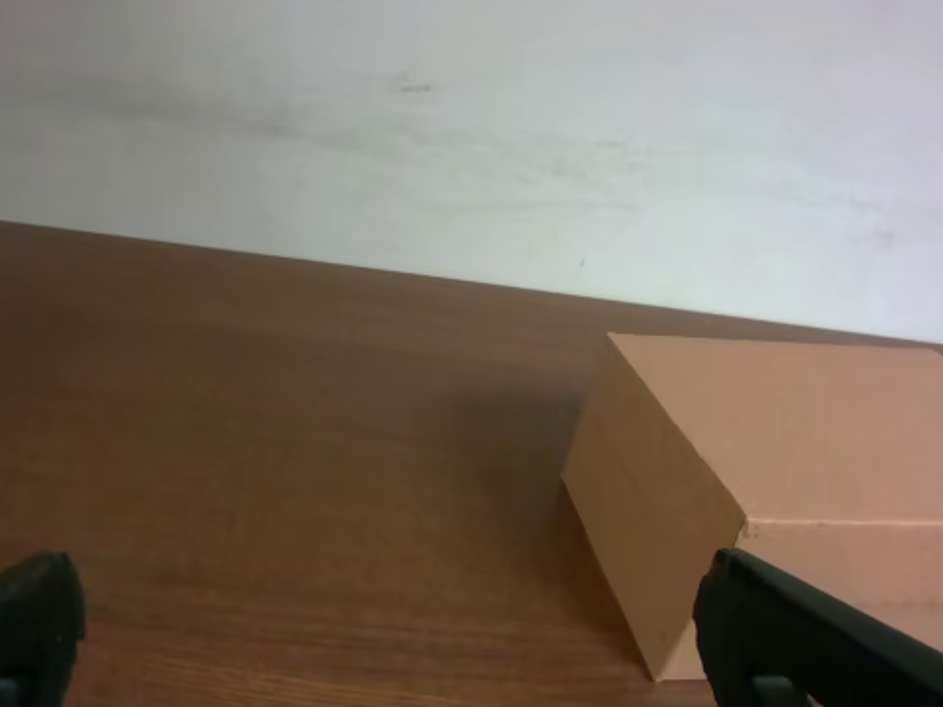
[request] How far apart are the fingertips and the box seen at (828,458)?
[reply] 23.6 cm
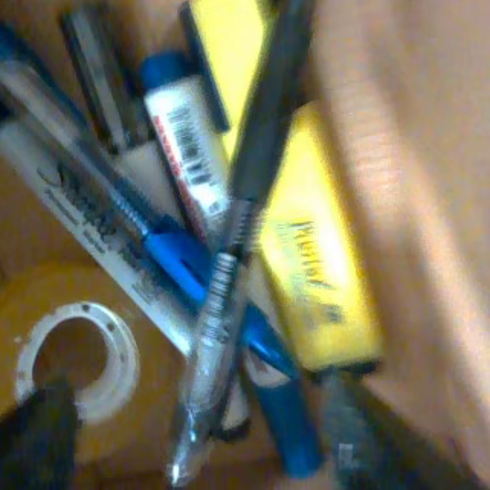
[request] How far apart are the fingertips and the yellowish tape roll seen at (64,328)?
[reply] 6.1 cm
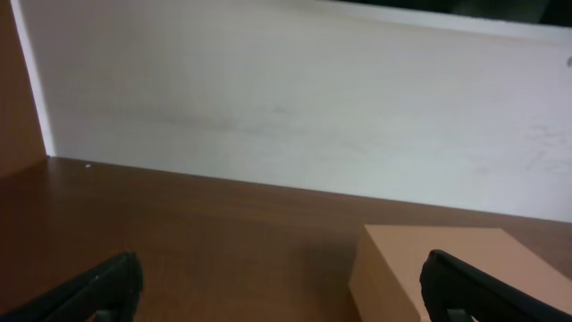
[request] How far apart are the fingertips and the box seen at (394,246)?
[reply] 27.1 cm
